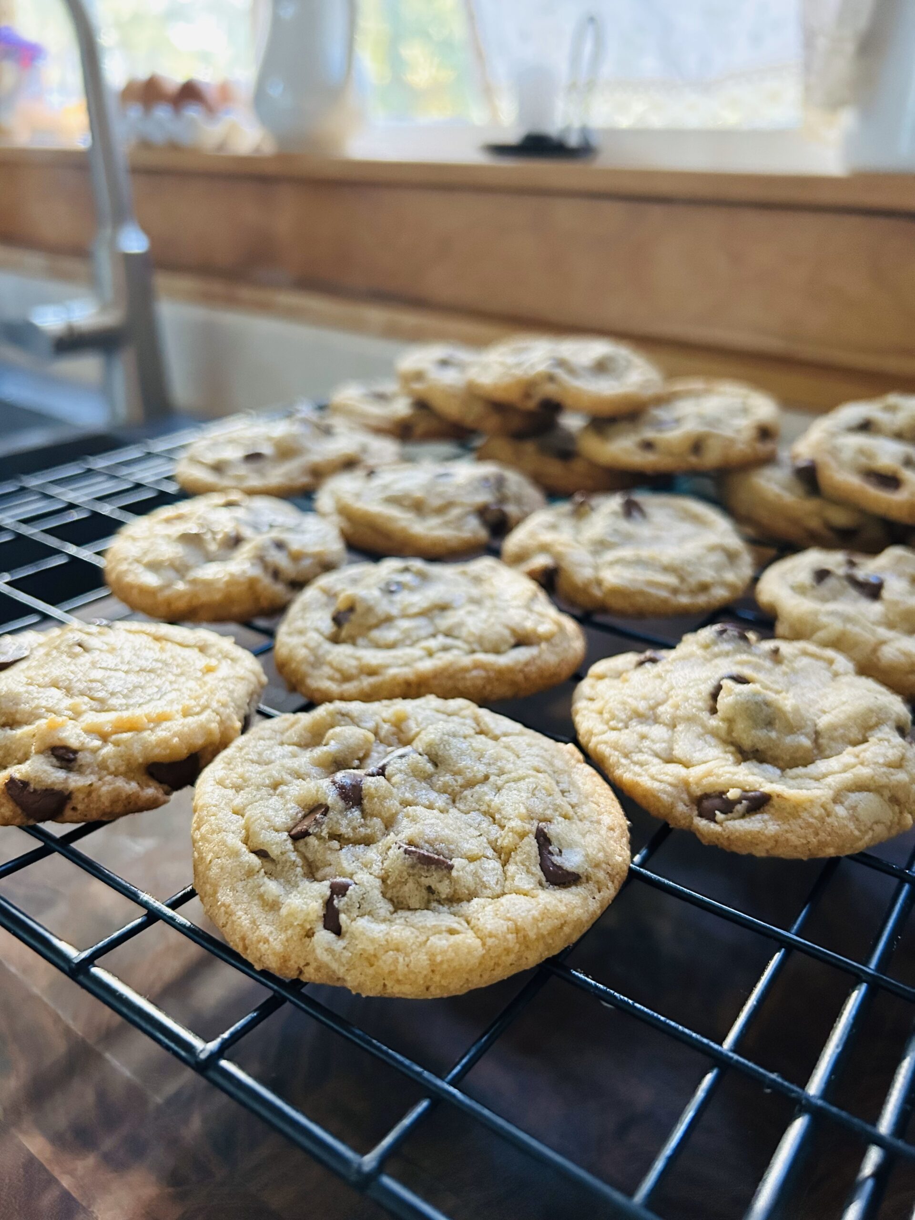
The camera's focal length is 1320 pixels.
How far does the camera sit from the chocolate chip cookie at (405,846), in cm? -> Close to 23.4 centimeters.
